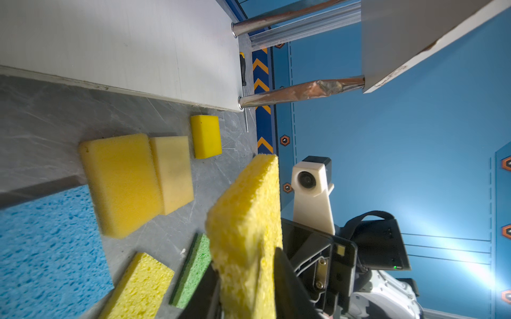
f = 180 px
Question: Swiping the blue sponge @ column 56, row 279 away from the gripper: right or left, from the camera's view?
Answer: left

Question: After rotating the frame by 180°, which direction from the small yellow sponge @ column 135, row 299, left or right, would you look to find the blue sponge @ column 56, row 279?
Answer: right

